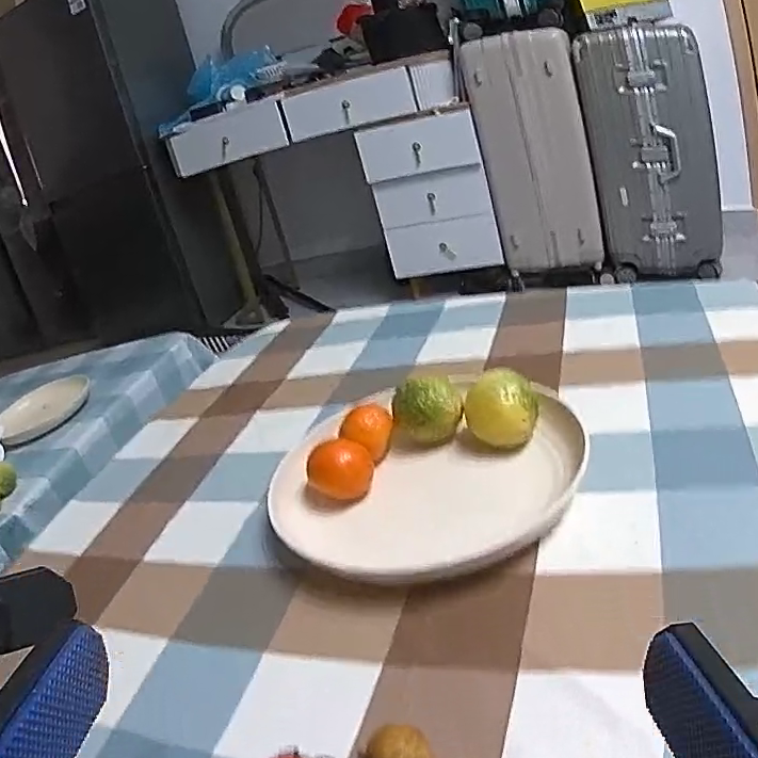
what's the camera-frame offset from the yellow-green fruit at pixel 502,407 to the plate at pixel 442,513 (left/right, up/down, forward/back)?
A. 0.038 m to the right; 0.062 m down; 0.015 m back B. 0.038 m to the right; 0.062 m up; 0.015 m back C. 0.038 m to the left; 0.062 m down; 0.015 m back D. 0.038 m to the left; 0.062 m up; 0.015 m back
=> C
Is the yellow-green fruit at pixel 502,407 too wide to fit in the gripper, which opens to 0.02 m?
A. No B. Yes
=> B
